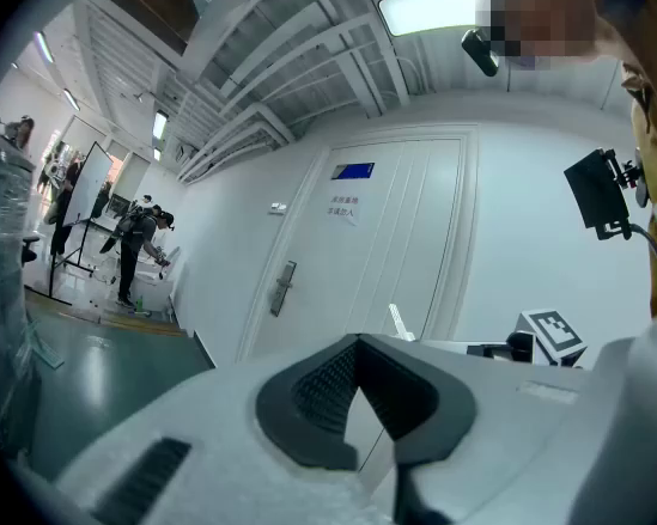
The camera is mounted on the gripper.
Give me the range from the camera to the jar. Not in frame
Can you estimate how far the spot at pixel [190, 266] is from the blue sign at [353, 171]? 236.0cm
